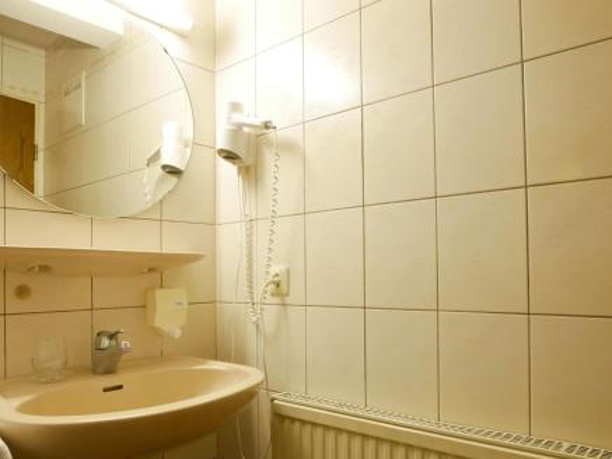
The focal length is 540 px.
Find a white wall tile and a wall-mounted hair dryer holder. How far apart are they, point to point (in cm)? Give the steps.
White wall tile: pixel (584, 111), depth ≈ 94.9 cm
Wall-mounted hair dryer holder: pixel (240, 136), depth ≈ 134.4 cm
Difference in the image plane ≈ 69.2 cm
Depth difference = 134.4 − 94.9 = 39.5 cm
Distance = √(difference in the image plane² + depth difference²) = √(69.2² + 39.5²) = 79.7 cm
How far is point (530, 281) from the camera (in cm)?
99.6
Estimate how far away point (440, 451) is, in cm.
101.2
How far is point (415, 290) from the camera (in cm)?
112.9
